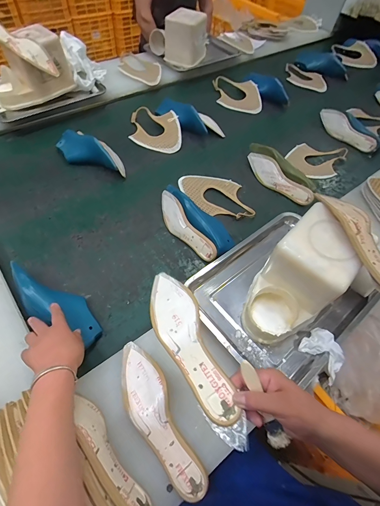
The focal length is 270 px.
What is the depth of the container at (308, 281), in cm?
51.5
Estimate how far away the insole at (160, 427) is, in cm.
44.1
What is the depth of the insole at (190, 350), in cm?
40.7
